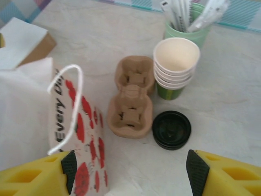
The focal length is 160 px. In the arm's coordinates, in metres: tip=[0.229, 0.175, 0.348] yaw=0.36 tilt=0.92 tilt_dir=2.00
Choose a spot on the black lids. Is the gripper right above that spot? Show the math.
Black lids: pixel (171, 130)
Going straight down, the gripper lands at: (145, 173)
Offset right in the image: about 0.069 m
Offset up in the image: about 0.094 m
Image right, in the arm's axes = (cos(yaw), sin(yaw)) = (cos(0.36), sin(0.36)) = (0.936, 0.352)
Image up, in the arm's axes = (-sin(yaw), cos(yaw)) = (-0.352, 0.936)
Move = offset right * image right + offset up * image up = 0.069 * (0.936, 0.352) + 0.094 * (-0.352, 0.936) = (0.031, 0.112) m
Target = tip + move = (0.229, 0.175) + (0.031, 0.112) = (0.260, 0.287) m
Distance to move = sqrt(0.031^2 + 0.112^2) = 0.116 m
Lined up (within 0.02 m)? 0.116 >= 0.02, so no
